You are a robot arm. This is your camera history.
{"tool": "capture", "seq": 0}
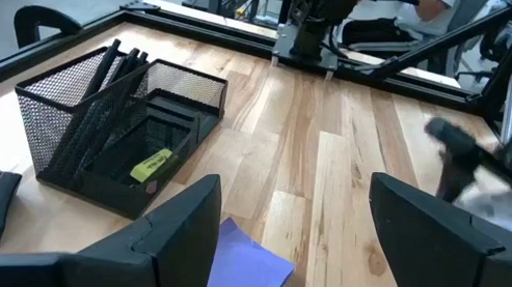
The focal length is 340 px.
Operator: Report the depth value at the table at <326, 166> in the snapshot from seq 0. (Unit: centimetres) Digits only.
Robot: 42.0
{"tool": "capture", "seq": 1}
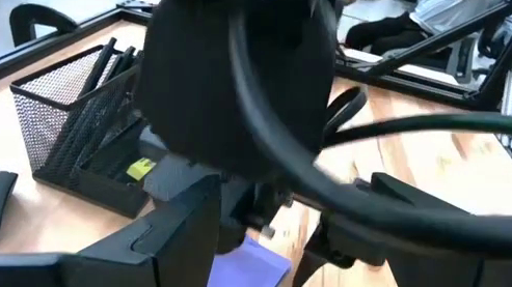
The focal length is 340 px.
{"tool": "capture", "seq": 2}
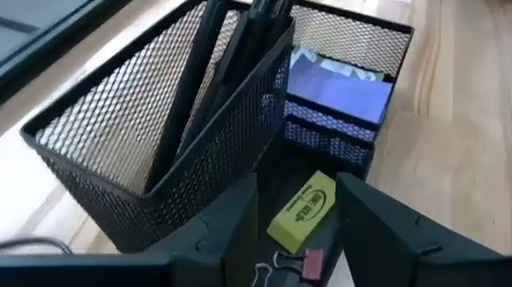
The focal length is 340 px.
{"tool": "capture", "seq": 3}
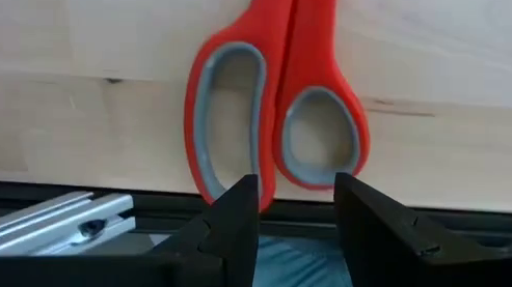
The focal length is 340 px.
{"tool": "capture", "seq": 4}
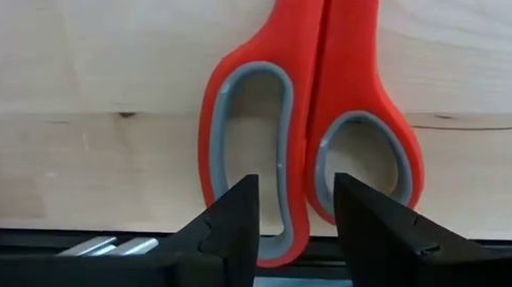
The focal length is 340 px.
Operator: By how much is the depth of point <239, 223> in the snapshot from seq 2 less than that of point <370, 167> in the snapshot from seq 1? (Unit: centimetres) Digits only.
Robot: 35.7
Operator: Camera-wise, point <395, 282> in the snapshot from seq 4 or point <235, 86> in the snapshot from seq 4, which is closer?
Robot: point <395, 282> in the snapshot from seq 4
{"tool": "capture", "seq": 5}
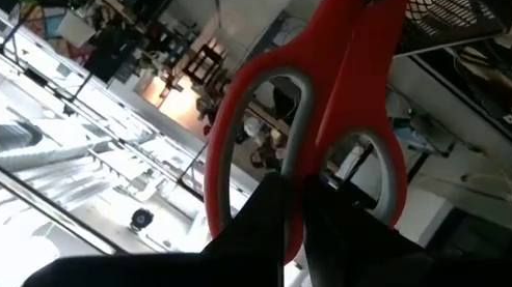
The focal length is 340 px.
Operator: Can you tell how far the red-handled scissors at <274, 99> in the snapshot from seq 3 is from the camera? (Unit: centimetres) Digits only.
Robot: 13.1
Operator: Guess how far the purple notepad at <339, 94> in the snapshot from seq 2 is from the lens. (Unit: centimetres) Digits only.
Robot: 24.0
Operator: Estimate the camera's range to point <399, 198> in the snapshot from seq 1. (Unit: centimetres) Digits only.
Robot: 8.4
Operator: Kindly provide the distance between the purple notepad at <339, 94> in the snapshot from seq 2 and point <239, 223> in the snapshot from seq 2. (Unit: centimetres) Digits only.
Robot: 18.7
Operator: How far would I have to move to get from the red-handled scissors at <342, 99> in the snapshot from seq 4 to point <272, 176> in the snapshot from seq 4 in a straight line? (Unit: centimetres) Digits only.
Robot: 4.3
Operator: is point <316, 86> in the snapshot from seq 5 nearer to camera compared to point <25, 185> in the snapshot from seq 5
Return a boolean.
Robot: true
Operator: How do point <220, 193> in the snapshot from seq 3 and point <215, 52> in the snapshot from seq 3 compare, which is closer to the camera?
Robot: point <215, 52> in the snapshot from seq 3
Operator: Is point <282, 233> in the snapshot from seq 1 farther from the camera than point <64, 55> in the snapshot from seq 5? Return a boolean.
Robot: false
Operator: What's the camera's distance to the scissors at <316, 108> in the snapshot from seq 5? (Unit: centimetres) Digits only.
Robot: 10.1
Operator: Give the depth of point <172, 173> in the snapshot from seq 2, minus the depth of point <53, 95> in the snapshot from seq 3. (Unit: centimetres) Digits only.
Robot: -5.3
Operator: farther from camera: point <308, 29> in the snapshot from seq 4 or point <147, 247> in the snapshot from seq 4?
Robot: point <147, 247> in the snapshot from seq 4
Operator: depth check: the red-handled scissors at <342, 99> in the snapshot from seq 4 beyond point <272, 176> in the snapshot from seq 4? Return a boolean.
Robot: false
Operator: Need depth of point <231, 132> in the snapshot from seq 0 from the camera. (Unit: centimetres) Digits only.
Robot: 44.0
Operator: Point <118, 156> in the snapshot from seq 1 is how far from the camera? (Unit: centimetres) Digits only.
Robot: 34.4
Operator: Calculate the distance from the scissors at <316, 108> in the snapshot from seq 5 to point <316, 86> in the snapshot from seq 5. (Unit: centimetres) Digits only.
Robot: 0.7
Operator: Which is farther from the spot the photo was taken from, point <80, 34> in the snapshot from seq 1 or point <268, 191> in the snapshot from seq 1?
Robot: point <80, 34> in the snapshot from seq 1
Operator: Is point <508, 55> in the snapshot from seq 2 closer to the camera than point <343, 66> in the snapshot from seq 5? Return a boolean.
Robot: false
